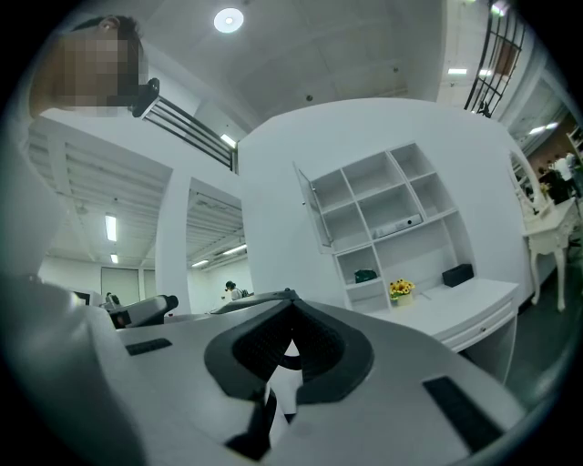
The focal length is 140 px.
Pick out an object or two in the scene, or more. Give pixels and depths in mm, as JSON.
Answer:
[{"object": "cabinet door", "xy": [311, 216], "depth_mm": 786}]

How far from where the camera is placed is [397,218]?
98.4 cm

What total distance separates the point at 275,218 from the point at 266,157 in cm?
95.0

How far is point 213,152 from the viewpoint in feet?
6.311

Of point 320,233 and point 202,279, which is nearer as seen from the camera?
point 320,233

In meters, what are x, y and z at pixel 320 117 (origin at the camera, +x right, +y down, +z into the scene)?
(0.364, -1.521, 1.519)

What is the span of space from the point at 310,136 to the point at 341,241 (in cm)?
136.2

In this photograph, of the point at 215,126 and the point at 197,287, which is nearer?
the point at 215,126

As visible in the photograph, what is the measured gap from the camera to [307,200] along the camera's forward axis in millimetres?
816

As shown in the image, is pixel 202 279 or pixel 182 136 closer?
pixel 182 136

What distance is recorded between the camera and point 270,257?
1477 millimetres

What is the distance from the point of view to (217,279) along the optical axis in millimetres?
5327

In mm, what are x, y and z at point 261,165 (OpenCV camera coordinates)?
(-435, -927, 1794)

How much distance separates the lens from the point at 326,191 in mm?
1305

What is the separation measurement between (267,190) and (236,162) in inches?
45.63

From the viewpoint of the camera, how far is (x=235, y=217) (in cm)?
263.3

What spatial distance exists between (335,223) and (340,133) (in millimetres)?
1089

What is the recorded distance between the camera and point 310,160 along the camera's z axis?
146.6 cm
